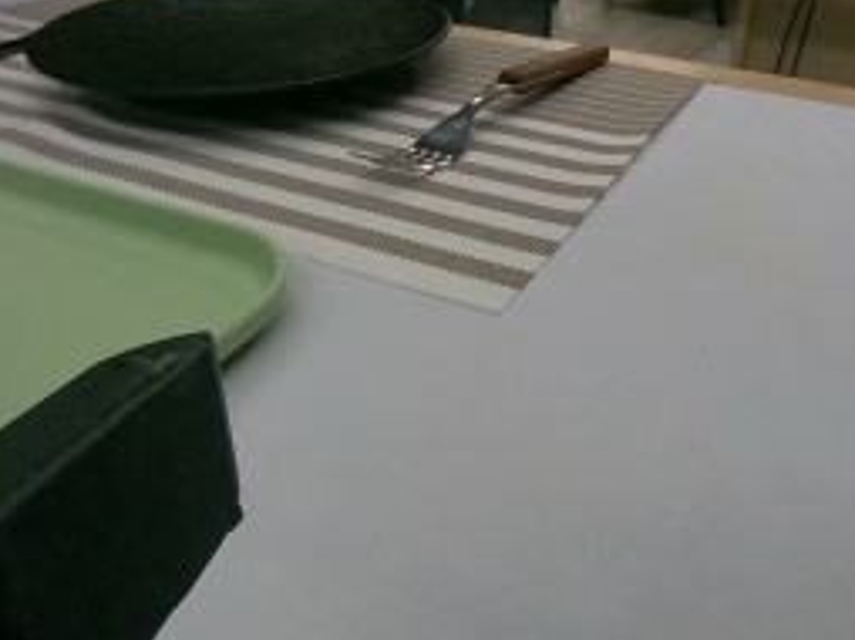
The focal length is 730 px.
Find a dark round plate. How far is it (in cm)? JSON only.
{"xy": [230, 38], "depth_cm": 41.4}
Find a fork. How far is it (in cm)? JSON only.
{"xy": [439, 146], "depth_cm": 31.7}
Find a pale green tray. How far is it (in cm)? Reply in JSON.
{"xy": [8, 271], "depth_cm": 23.3}
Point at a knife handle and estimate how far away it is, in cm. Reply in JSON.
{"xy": [550, 69], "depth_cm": 37.0}
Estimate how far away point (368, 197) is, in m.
0.28
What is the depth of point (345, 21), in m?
0.43
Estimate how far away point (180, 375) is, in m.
0.07
